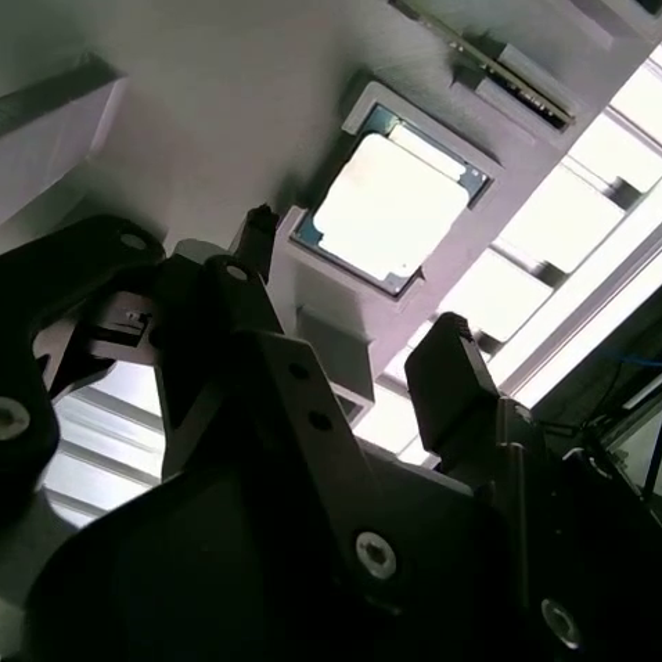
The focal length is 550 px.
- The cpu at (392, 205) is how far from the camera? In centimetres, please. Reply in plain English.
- The range from the camera to the cpu at (392, 205) is 18.6 cm.
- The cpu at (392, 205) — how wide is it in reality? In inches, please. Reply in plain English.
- The breadth of the cpu at (392, 205) is about 1.7 in.
